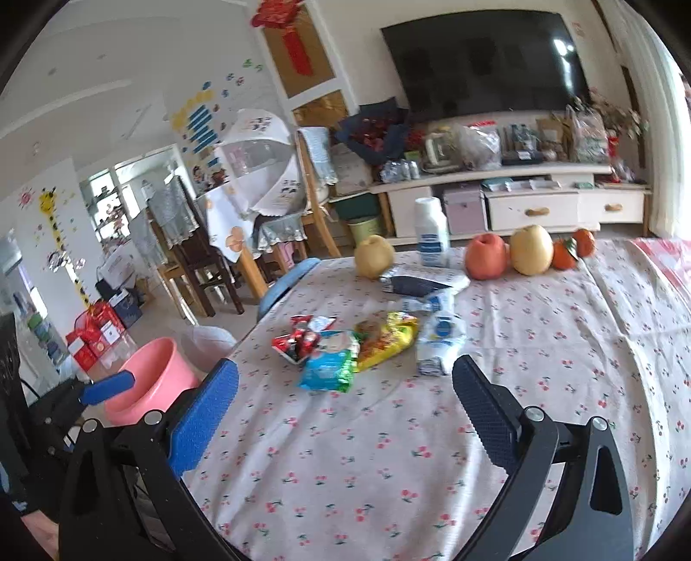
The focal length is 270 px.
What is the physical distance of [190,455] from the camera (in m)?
0.06

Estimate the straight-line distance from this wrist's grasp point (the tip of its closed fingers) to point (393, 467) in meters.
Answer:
0.15

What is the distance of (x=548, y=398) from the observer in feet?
0.62

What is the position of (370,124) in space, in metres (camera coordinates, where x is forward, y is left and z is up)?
(1.348, -0.133, 0.951)

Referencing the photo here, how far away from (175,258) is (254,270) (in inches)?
22.88

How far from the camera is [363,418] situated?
0.25 metres

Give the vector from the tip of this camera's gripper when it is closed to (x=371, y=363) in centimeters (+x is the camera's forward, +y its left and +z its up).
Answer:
(18.8, -2.8, -5.8)

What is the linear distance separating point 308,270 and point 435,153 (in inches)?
41.22

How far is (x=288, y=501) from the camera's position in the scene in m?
0.18

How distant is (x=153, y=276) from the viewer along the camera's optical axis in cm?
293.7

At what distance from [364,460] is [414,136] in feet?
5.25

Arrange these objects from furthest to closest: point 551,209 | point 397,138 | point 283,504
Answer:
point 397,138, point 551,209, point 283,504

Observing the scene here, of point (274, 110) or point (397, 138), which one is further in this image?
point (274, 110)

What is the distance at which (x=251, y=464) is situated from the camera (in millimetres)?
227

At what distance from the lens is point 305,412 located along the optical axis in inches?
11.06

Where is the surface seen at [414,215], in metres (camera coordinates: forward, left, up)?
(0.413, -0.109, 0.116)

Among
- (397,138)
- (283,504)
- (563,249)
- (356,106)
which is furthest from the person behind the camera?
(356,106)

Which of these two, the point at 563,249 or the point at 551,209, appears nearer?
the point at 563,249

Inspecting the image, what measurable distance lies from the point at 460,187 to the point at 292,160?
0.92 meters

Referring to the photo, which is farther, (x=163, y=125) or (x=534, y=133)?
(x=163, y=125)

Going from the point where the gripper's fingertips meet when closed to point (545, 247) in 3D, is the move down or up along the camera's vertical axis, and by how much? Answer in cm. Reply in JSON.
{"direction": "up", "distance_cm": 9.5}

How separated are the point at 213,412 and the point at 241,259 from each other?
150.5 cm

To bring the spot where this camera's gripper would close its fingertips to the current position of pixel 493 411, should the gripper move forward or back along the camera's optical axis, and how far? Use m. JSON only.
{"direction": "back", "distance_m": 0.059}

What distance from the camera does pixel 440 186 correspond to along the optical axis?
4.315 ft

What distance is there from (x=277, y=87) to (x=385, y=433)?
2.13 meters

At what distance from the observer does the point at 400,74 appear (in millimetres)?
1182

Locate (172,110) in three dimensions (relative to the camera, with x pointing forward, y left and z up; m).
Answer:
(1.923, 1.889, 1.895)
